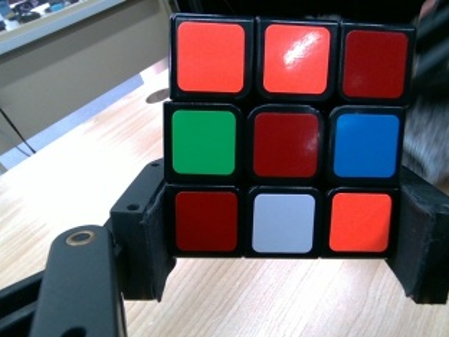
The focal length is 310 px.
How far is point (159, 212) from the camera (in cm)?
7.9
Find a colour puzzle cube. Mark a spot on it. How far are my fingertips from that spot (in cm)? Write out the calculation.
Where the fingertips would meet: pixel (266, 193), depth ≈ 11.4 cm
Colour puzzle cube: pixel (285, 107), depth ≈ 7.7 cm
Ahead = object depth − fingertip depth = 7.7 − 11.4 = -3.7 cm
Right of the fingertips ≈ 0.2 cm
Down from the fingertips ≈ -2.4 cm
Distance = √(ahead² + right² + down²) = √((-3.7)² + 0.2² + (-2.4)²) = 4.4 cm
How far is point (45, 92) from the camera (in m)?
1.400
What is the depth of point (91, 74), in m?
1.540
